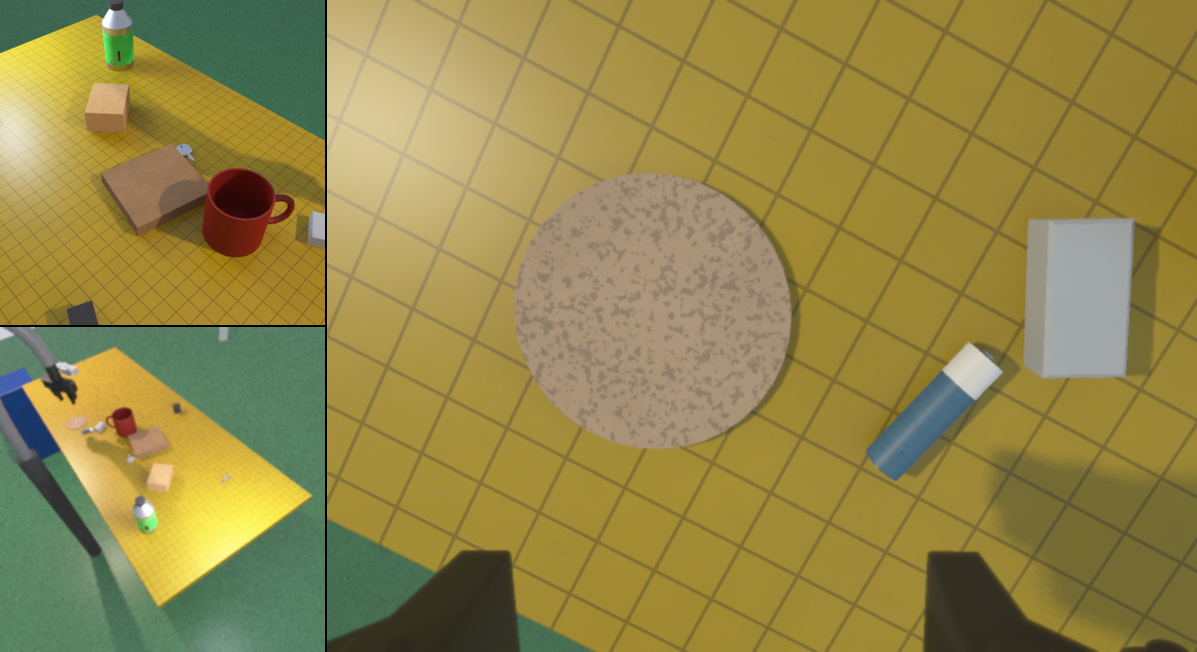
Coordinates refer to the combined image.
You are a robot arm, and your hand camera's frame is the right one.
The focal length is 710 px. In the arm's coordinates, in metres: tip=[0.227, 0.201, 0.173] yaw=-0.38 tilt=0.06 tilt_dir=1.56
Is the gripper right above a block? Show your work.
Block: pixel (1077, 296)
Spot straight below the gripper: (767, 382)
Offset right in the image: about 0.094 m
Offset up in the image: about 0.032 m
Image right, in the arm's axes = (cos(yaw), sin(yaw)) = (cos(-0.38), sin(-0.38)) = (0.929, -0.371)
Image up, in the arm's axes = (-sin(yaw), cos(yaw)) = (0.371, 0.929)
Move = offset right * image right + offset up * image up = 0.094 * (0.929, -0.371) + 0.032 * (0.371, 0.929) = (0.099, -0.005) m
Target = tip + move = (0.227, 0.201) + (0.099, -0.005) = (0.326, 0.196) m
Distance to move = sqrt(0.099^2 + (-0.005)^2) = 0.099 m
Lined up (within 0.02 m)? 0.099 >= 0.02, so no
